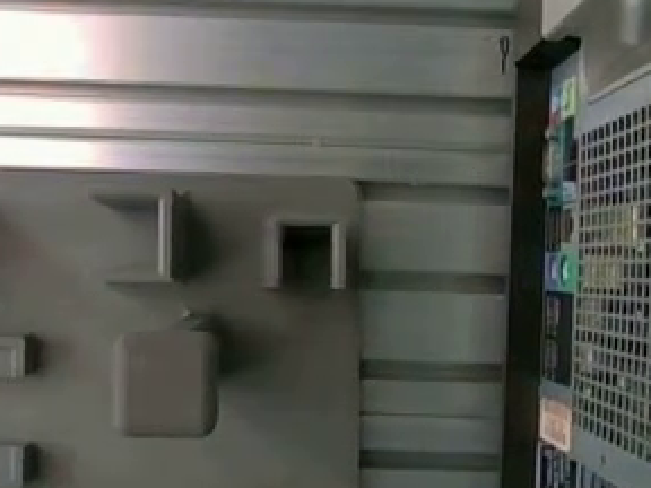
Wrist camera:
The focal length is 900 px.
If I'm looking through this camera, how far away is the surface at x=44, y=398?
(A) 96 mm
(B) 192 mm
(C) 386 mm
(C)
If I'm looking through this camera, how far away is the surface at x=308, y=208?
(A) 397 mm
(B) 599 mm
(A)
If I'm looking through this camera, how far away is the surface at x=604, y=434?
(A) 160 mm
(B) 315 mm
(B)
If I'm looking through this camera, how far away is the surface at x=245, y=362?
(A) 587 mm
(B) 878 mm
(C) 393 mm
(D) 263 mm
(C)
